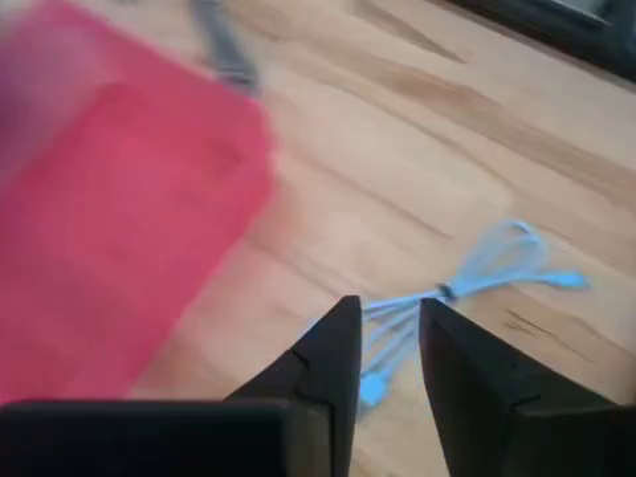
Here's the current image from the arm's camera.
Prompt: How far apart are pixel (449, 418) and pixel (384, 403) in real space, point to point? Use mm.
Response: The actual distance between pixel (449, 418) and pixel (384, 403) is close to 177 millimeters.

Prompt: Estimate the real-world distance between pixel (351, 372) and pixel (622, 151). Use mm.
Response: The distance of pixel (351, 372) from pixel (622, 151) is about 286 millimeters.

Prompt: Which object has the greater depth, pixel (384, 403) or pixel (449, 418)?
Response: Of the two, pixel (384, 403) and pixel (449, 418), the farther is pixel (384, 403).

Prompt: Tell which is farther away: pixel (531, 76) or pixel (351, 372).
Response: Of pixel (531, 76) and pixel (351, 372), the one farther from the camera is pixel (531, 76).

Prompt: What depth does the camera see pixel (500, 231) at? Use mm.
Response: Pixel (500, 231) appears at a camera distance of 267 millimeters.

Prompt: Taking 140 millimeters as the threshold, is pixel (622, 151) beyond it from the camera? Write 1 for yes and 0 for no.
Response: 1

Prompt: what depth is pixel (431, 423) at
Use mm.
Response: The range from the camera to pixel (431, 423) is 240 millimeters.

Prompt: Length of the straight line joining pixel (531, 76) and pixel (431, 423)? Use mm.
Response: The estimated distance from pixel (431, 423) to pixel (531, 76) is 245 millimeters.

